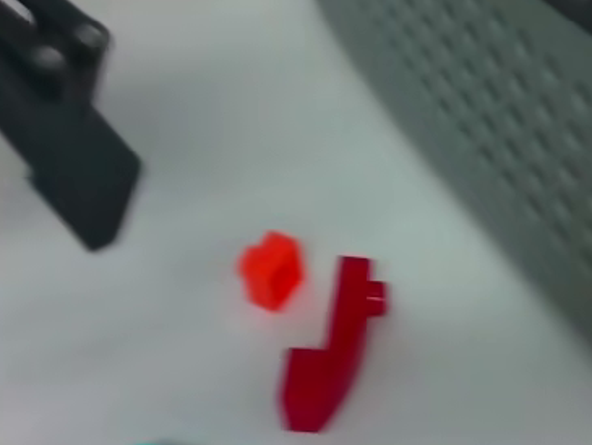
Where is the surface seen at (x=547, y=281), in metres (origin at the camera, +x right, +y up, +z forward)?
(0.061, -0.014, 0.236)

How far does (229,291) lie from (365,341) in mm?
42

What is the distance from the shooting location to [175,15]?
36.1 centimetres

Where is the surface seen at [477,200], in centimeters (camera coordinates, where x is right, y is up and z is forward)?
(4.7, 0.6, 25.2)

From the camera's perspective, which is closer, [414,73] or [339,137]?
[414,73]

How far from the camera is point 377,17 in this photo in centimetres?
26.6

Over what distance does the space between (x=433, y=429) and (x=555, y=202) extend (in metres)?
0.066

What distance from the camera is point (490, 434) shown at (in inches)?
9.38

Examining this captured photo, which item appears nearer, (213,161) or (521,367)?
(521,367)

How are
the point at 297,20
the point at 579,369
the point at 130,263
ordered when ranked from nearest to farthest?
the point at 579,369
the point at 130,263
the point at 297,20

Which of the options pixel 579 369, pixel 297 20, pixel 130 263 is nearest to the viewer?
pixel 579 369

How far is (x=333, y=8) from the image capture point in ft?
0.983

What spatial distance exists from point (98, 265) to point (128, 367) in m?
0.038

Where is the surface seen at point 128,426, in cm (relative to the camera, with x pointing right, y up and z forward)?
(-4.2, -5.2, 25.0)

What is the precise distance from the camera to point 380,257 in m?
0.278

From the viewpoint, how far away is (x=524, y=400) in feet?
0.799

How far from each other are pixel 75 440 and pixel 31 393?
2.0 cm

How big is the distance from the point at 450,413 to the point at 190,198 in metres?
0.106

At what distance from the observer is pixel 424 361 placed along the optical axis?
0.254 metres

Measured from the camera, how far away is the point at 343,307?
0.253 meters

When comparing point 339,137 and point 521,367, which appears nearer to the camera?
point 521,367

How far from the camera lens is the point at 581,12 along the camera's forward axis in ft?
0.582
